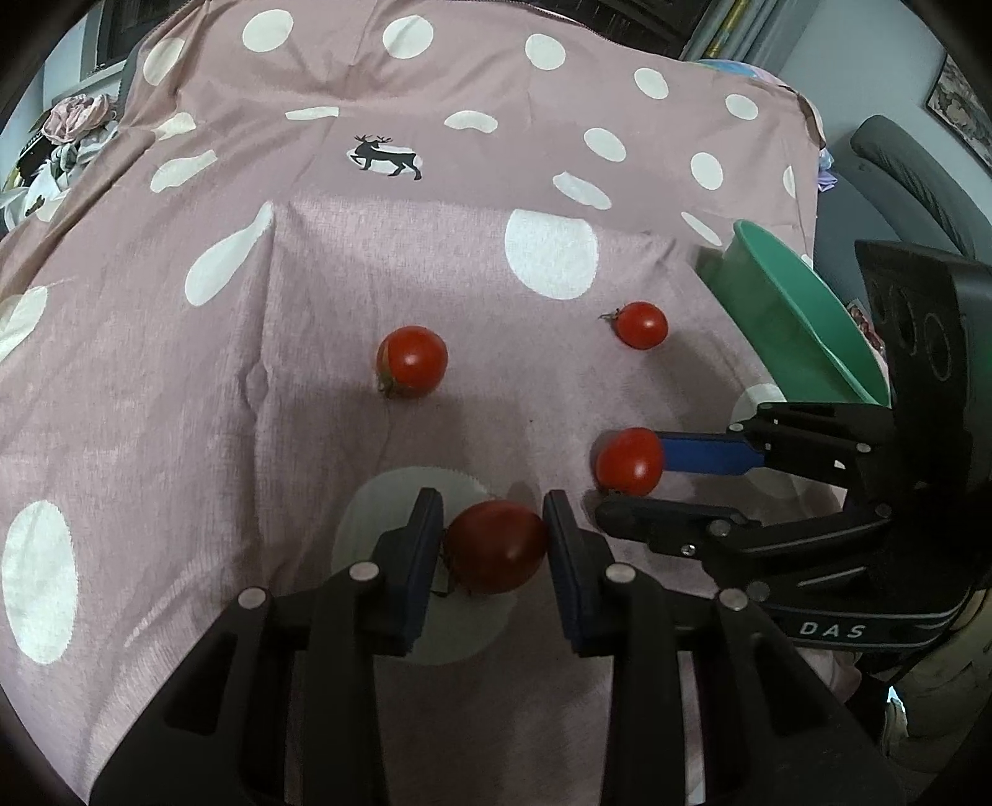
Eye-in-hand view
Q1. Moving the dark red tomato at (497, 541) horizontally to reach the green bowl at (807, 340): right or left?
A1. right

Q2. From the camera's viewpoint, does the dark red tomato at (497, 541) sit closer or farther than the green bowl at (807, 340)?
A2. closer

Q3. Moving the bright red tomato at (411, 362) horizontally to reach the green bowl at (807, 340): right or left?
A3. right

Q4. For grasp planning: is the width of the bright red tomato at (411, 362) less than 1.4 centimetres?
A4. no

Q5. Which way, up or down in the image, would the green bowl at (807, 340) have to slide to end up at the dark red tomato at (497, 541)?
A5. down

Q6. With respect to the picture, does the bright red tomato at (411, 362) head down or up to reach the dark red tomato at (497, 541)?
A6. down

